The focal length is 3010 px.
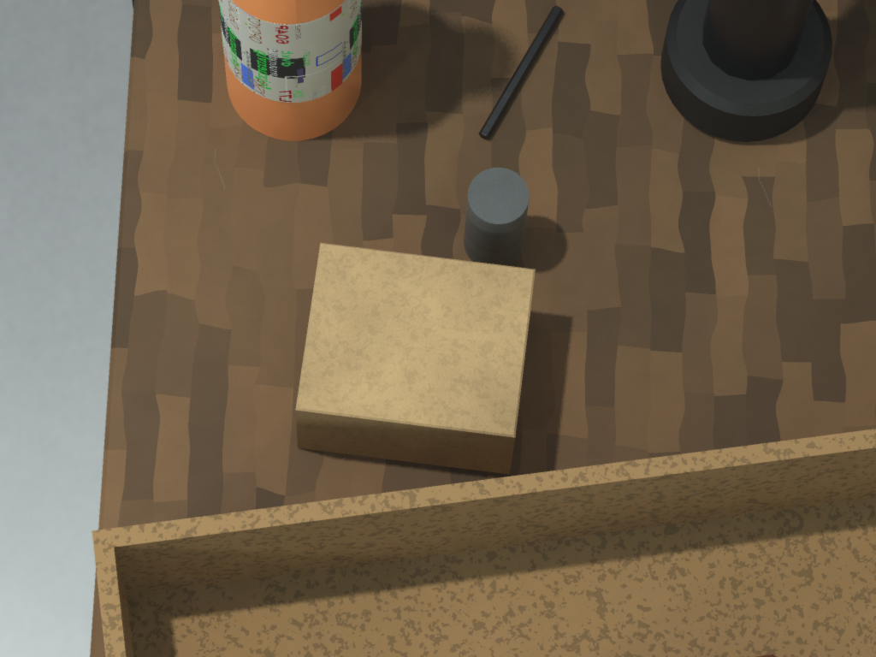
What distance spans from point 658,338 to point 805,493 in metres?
0.099

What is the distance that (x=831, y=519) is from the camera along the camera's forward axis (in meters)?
1.272

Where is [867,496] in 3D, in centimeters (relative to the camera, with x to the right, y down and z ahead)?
(18.1, 7.1, 127.2)

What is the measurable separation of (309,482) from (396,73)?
0.194 metres

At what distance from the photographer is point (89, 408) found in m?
2.191

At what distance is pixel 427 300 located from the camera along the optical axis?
1.251 m

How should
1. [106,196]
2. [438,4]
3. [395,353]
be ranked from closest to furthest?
[395,353] → [438,4] → [106,196]

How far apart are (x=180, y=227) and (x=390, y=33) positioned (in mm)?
132

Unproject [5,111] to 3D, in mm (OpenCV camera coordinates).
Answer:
(-326, -163, 2272)

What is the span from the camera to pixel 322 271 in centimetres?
125.5

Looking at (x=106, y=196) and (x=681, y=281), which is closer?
(x=681, y=281)

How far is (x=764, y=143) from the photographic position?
4.383 ft

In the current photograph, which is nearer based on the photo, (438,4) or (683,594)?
(683,594)

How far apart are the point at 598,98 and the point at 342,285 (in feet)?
0.542

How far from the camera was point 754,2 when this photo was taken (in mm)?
1242

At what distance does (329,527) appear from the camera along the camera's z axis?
1.202m

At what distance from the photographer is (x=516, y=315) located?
1.250m
